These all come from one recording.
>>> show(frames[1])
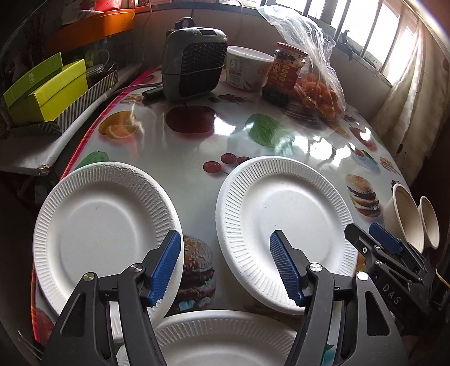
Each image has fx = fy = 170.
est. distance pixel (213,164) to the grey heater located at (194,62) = 0.166m.
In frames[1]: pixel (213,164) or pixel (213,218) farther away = Pixel (213,164).
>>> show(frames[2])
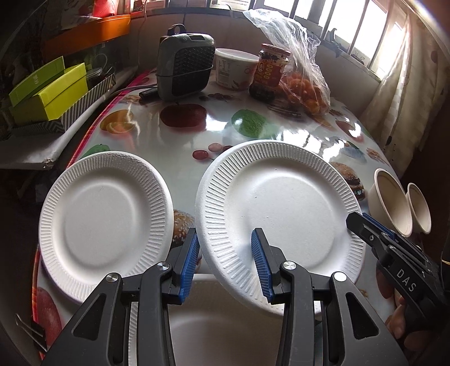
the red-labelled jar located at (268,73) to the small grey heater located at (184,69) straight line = 0.177m.
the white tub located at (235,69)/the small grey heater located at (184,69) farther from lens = The white tub.
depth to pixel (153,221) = 0.153m.
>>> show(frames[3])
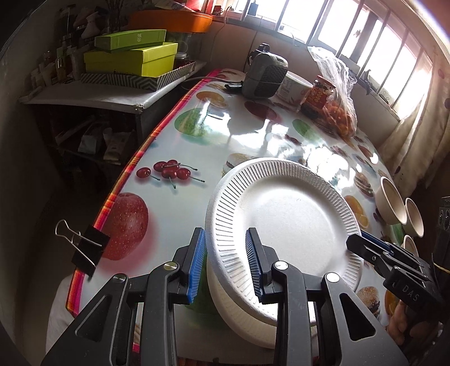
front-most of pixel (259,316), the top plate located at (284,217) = Pixel (259,316).
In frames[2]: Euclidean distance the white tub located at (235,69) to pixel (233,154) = 0.290m.
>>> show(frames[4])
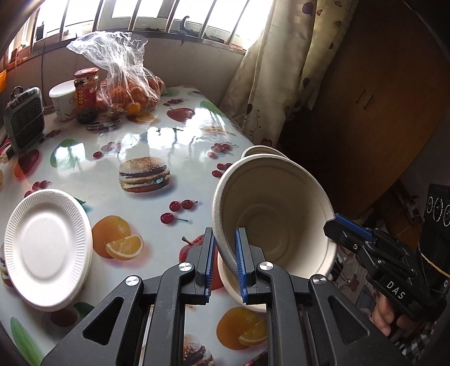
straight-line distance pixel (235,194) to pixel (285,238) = 0.081m.
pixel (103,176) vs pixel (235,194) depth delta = 0.092m.
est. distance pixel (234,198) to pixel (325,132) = 0.941m.
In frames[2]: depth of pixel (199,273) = 0.133m.
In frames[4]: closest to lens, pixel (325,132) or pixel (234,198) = Pixel (234,198).
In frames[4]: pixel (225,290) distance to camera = 0.207m.
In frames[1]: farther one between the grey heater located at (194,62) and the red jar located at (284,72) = The red jar.
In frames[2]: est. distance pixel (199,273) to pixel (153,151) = 0.165m.
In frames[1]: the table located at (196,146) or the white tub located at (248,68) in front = The table.
